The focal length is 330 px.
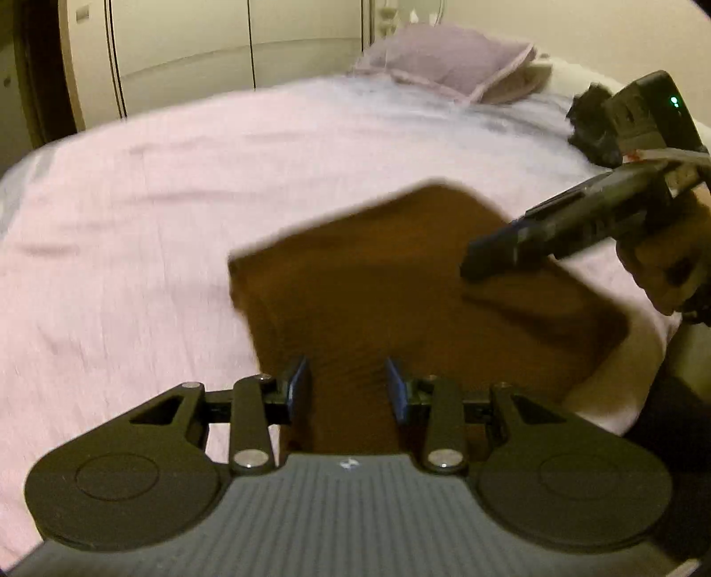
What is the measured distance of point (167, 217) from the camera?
0.378 metres

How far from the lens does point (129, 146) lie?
2.230 ft

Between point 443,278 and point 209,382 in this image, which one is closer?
point 209,382

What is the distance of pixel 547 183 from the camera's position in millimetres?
451

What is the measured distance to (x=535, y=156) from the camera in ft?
1.813

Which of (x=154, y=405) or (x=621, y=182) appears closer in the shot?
(x=154, y=405)

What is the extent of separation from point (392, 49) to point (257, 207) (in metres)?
1.116

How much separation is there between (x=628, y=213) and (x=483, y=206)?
6.63 inches

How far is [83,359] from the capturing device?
19.9 centimetres

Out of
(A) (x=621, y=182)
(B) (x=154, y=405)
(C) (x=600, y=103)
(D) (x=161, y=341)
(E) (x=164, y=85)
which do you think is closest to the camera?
(B) (x=154, y=405)

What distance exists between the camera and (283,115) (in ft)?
2.527

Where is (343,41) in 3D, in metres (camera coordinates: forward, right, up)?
(1.956, -0.055, 1.773)

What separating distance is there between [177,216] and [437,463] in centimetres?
41.6

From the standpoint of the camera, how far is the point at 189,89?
1.693 m

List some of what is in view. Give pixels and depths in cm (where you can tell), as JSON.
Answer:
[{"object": "pink bedspread", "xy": [133, 222], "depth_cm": 37.4}, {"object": "purple pillow", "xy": [449, 62], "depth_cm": 90.6}, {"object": "folded garment", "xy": [400, 289]}]

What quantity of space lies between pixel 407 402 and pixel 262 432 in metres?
0.048

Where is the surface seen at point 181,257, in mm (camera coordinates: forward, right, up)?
(306, -171, 28)

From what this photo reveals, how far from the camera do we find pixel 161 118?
0.910m
